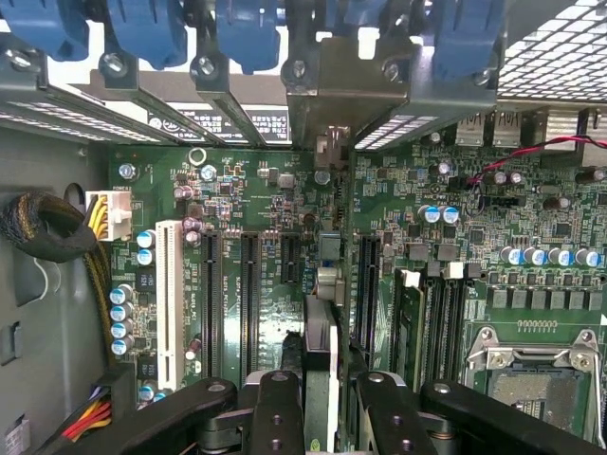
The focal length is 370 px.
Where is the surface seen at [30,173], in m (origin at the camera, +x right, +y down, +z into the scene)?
(-0.107, -0.023, 0.146)

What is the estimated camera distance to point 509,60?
0.11 metres

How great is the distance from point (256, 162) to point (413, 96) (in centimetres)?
11.8

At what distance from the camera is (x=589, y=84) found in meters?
0.13

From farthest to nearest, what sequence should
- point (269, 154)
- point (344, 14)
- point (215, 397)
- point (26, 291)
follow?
point (269, 154) > point (26, 291) > point (215, 397) > point (344, 14)

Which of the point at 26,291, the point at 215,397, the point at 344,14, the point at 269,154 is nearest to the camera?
the point at 344,14

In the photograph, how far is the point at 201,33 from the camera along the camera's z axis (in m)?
0.08

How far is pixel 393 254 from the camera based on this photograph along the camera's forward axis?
19.6 centimetres

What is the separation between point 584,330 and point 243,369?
0.616 feet

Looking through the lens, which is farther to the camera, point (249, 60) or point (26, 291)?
point (26, 291)

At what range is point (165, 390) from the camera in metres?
0.20

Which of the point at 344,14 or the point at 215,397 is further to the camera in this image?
the point at 215,397

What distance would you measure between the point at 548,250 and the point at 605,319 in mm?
52

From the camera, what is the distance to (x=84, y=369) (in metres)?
0.18

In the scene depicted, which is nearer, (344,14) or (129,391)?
(344,14)

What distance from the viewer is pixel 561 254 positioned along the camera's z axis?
0.19m

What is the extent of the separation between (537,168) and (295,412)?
0.590 ft

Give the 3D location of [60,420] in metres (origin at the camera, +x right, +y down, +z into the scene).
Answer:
(-0.111, 0.086, 0.168)

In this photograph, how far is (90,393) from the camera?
0.584ft

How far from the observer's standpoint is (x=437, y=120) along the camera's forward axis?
0.10m

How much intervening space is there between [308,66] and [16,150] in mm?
122

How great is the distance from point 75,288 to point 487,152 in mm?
215

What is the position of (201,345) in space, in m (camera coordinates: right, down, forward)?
(-0.054, 0.061, 0.198)
